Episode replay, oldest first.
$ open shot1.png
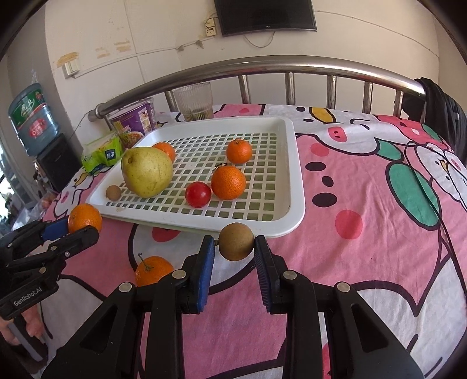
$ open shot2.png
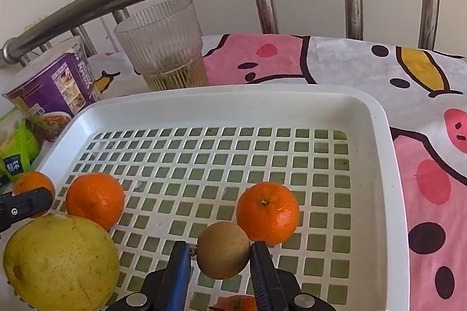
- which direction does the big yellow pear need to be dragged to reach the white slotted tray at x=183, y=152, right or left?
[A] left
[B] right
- B
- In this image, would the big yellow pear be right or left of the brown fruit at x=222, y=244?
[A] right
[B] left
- B
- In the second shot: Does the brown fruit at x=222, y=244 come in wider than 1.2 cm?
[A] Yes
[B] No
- A
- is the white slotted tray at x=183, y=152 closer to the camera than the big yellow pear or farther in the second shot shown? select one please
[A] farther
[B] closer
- A
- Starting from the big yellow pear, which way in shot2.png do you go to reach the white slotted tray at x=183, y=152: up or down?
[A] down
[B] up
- B
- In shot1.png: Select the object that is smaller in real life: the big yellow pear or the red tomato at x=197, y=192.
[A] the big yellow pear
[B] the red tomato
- B
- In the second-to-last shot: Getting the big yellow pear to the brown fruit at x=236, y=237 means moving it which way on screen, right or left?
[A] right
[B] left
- A
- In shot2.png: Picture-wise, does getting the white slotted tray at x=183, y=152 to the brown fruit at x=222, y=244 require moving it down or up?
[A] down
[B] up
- A
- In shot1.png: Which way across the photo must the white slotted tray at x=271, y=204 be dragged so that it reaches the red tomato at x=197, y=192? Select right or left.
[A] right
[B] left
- B
